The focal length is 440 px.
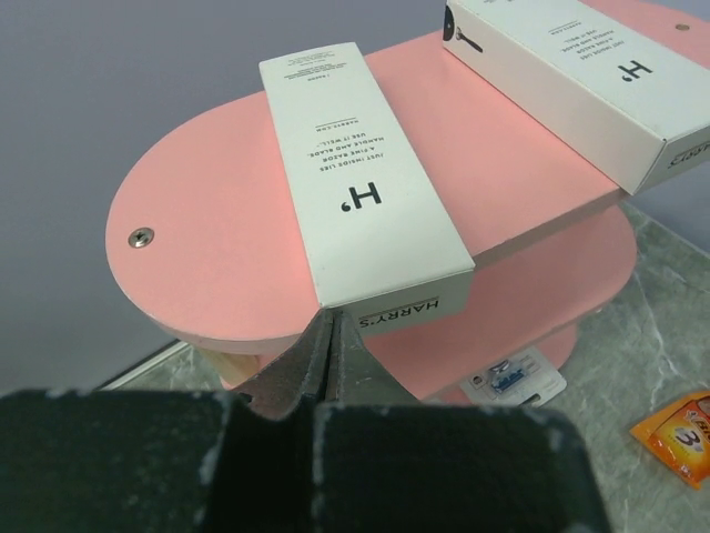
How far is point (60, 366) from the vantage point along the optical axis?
513mm

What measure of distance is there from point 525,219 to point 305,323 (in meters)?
0.11

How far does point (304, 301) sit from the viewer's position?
187 millimetres

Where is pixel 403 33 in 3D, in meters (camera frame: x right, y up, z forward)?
(0.052, 0.248, 0.454)

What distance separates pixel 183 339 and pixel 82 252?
0.984 ft

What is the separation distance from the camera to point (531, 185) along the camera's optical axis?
0.21m

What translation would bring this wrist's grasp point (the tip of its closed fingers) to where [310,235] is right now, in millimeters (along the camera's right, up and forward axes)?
(-12, 31, 27)

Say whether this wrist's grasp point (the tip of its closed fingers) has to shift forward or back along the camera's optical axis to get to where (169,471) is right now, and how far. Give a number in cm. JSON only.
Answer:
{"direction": "back", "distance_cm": 11.9}

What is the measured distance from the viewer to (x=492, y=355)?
341 millimetres

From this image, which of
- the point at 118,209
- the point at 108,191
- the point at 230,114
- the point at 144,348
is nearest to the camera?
the point at 118,209

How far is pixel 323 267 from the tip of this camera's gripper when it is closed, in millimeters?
27

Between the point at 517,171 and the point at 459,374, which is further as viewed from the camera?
the point at 459,374

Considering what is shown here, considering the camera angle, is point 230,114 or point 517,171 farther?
point 230,114

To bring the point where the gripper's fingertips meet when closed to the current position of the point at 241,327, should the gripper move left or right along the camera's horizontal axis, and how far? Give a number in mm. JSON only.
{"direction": "left", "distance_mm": 41}

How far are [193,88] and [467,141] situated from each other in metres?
0.26

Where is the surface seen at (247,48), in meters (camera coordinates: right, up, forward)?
(-0.092, 0.192, 0.375)

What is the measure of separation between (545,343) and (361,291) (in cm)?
42.9

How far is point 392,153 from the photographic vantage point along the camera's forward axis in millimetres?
202

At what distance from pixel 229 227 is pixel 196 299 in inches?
1.66

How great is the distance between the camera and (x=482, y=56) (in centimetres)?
26.2

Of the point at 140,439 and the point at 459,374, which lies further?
the point at 459,374

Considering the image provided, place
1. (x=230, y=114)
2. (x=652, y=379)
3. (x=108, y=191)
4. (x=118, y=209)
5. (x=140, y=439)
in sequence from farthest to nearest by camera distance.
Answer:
(x=652, y=379) > (x=108, y=191) > (x=230, y=114) > (x=118, y=209) > (x=140, y=439)

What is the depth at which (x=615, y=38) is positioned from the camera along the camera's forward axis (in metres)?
0.22

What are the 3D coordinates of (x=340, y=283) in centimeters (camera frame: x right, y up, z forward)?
(-0.5, -0.5, 16.2)

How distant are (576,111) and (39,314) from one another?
0.51 meters

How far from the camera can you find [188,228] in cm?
21.8

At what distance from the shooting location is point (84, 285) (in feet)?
1.48
